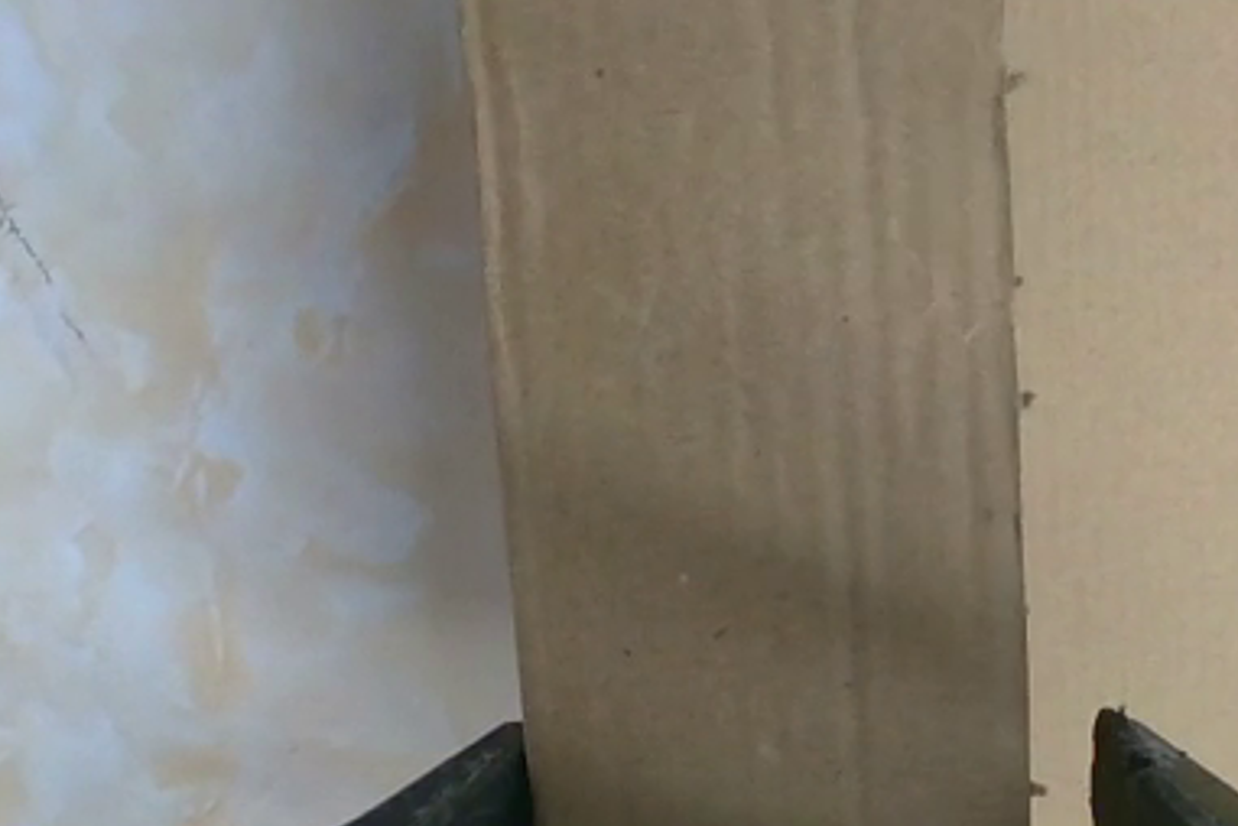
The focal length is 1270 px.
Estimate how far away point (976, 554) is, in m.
0.120
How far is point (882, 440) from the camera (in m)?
0.119
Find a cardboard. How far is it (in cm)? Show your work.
Pixel: (732, 17)
Edges: (510, 538), (1016, 511)
Apparent span = √((1016 − 510)² + (538 − 511)²) = 507 px
Physical span ≈ 4.8 cm
Depth = focal length × physical span ÷ apparent span = 1270 × 4.8 ÷ 507 = 12.0 cm
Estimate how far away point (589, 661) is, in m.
0.121
